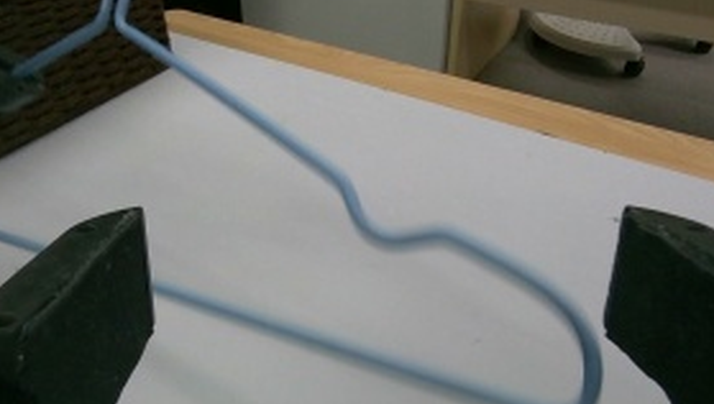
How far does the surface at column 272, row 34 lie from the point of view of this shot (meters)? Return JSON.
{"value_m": 0.67}
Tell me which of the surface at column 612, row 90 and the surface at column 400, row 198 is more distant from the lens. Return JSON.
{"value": "surface at column 612, row 90"}
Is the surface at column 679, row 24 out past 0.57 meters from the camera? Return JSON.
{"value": true}
